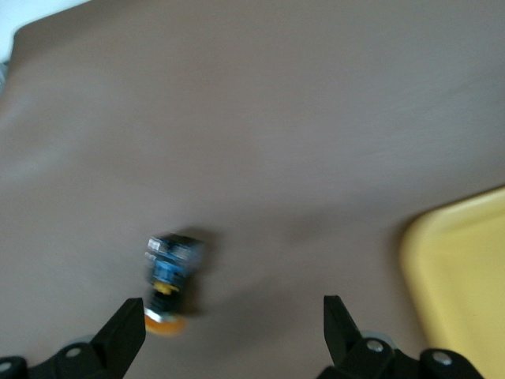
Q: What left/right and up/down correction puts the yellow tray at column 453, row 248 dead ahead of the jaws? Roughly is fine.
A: 17 centimetres to the right / 0 centimetres up
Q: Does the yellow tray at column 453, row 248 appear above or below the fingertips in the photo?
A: above
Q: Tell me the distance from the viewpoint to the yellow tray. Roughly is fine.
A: 25 centimetres
